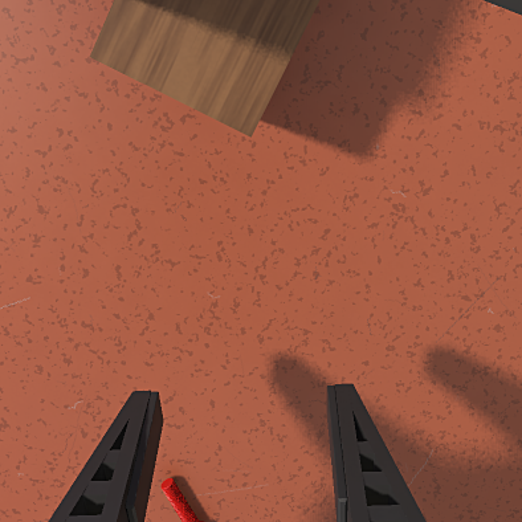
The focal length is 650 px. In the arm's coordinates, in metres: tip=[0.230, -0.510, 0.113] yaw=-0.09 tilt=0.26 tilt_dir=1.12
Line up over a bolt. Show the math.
Bolt: at (186, 512)
Where the gripper would land: (237, 319)
Offset right in the picture: about -0.017 m
Offset up in the picture: about -0.054 m
Picture right, in the arm's axes = (cos(yaw), sin(yaw)) = (cos(-0.09), sin(-0.09)) = (0.996, -0.090)
Picture up, in the arm's axes = (-sin(yaw), cos(yaw)) = (0.090, 0.996)
Move = offset right * picture right + offset up * picture up = -0.017 * (0.996, -0.090) + (-0.054) * (0.090, 0.996) = (-0.022, -0.052) m
New position = tip + move = (0.230, -0.510) + (-0.022, -0.052) = (0.208, -0.562) m
Length of the move = sqrt((-0.022)^2 + (-0.052)^2) = 0.056 m
Lined up before moving (within 0.02 m)? 0.056 >= 0.02, so no
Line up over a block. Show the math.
Block: at (223, 1)
Where the gripper would land: (237, 319)
Offset right in the picture: about 0.001 m
Offset up in the picture: about 0.077 m
Picture right, in the arm's axes = (cos(yaw), sin(yaw)) = (cos(-0.09), sin(-0.09)) = (0.996, -0.090)
Picture up, in the arm's axes = (-sin(yaw), cos(yaw)) = (0.090, 0.996)
Move = offset right * picture right + offset up * picture up = 0.001 * (0.996, -0.090) + 0.077 * (0.090, 0.996) = (0.008, 0.077) m
New position = tip + move = (0.230, -0.510) + (0.008, 0.077) = (0.238, -0.433) m
Length of the move = sqrt(0.008^2 + 0.077^2) = 0.077 m
Lined up before moving (within 0.02 m)? 0.077 >= 0.02, so no
